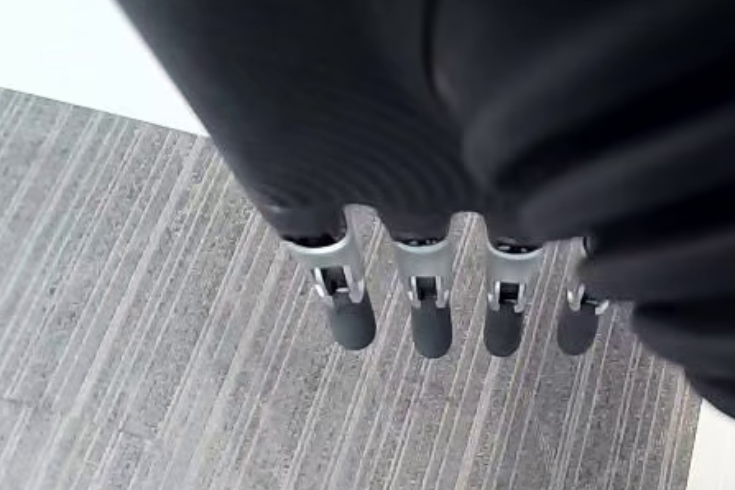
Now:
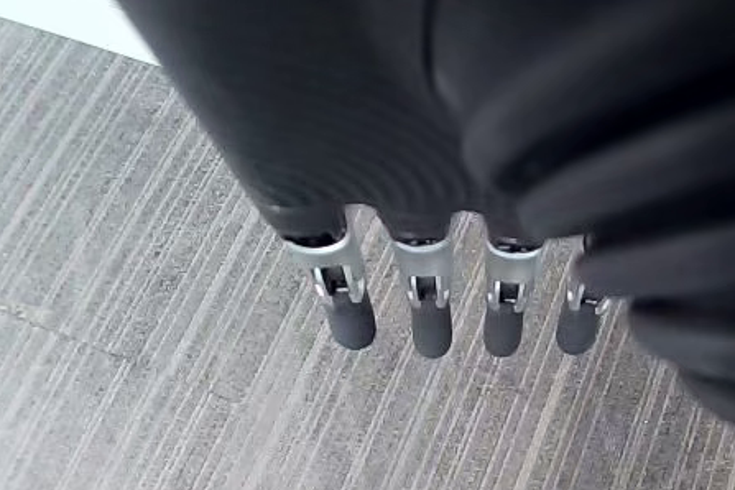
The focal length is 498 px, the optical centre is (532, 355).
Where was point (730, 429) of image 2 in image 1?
[659, 417]
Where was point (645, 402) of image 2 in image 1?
[574, 398]
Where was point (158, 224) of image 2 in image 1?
[51, 259]
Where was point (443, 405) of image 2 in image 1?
[371, 420]
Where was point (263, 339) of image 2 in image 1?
[174, 370]
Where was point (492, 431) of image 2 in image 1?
[425, 442]
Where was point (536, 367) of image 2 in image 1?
[465, 373]
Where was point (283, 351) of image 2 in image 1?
[196, 380]
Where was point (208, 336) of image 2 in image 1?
[113, 372]
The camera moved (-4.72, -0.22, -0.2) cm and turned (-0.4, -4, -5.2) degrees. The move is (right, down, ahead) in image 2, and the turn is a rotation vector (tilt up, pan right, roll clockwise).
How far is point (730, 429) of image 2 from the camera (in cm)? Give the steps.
Same point in image 1: (659, 417)
Lens distortion: small
With the camera's turn undone = (659, 417) rotated by (0.4, 4, 5.2) degrees = (690, 428)
Shift in x = 690 - 730 = -40 px
Pixels from centre = 690 - 532 = 158 px
Depth = (focal length × move right - pixels from centre × move ahead) / shift = (498 × (-4.72) - 158 × (-0.2)) / (-40) = (-2350.56 - (-31.6)) / (-40) = -2318.96 / (-40) = 58.0 cm
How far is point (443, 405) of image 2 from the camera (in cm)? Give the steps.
Same point in image 1: (371, 420)
Lens distortion: small
With the camera's turn undone = (371, 420) rotated by (0.4, 4, 5.2) degrees = (404, 402)
Shift in x = 404 - 443 = -39 px
Pixels from centre = 404 - 532 = -128 px
Depth = (focal length × move right - pixels from centre × move ahead) / shift = (498 × (-4.72) - (-128) × (-0.2)) / (-39) = (-2350.56 - 25.6) / (-39) = -2376.16 / (-39) = 60.9 cm
